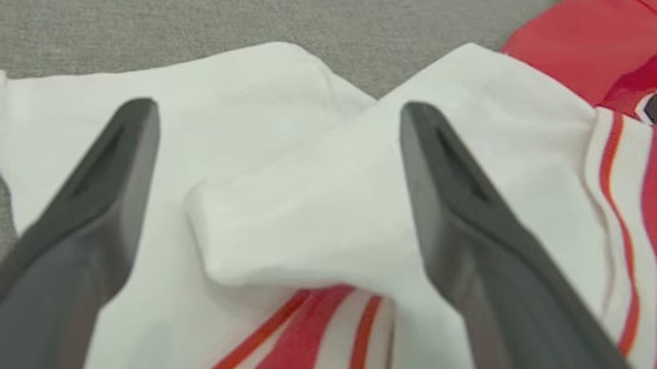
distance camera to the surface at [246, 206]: 17.1 cm.
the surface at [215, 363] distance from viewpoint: 15.1 cm.
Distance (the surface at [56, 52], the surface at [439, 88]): 13.7 cm.
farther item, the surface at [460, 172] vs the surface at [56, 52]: The surface at [56, 52].
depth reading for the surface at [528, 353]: 7.2 cm.
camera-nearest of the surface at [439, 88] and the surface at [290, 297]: The surface at [290, 297].
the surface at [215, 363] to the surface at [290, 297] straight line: 2.6 cm.
